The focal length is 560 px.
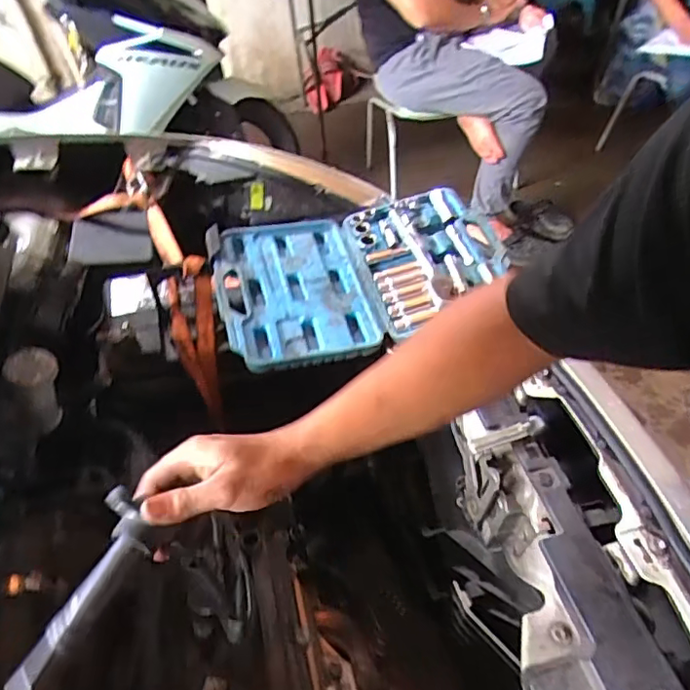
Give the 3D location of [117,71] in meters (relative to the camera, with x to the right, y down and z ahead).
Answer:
(-0.696, -0.836, 1.702)

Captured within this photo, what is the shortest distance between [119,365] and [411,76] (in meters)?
1.633

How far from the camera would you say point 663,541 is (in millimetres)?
511

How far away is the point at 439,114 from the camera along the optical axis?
6.752ft

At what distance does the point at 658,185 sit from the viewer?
0.906ft

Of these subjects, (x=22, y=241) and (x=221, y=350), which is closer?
(x=221, y=350)

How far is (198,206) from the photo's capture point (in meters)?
0.970

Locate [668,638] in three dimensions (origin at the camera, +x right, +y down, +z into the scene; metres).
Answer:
(0.328, 0.299, 0.566)

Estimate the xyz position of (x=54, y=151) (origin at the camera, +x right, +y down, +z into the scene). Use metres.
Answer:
(-0.460, -0.306, 0.880)

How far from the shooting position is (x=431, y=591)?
29.78 inches

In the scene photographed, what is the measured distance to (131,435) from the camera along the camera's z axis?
69.6 centimetres

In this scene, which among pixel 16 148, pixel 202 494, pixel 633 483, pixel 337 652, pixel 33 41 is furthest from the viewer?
pixel 33 41

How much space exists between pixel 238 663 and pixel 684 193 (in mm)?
506

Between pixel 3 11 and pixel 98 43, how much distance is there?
845 mm

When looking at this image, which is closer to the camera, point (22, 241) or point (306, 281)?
point (306, 281)

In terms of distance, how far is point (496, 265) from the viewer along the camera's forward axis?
0.749m

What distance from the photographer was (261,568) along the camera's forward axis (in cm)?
58.0

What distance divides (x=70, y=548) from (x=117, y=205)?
0.560 metres

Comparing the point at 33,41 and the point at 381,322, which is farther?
the point at 33,41

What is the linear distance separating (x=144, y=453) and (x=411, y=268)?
1.372ft

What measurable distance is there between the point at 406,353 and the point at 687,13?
2.164 metres

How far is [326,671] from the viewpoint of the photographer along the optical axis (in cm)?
59.1

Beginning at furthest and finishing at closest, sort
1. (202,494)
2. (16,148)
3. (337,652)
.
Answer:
1. (16,148)
2. (337,652)
3. (202,494)
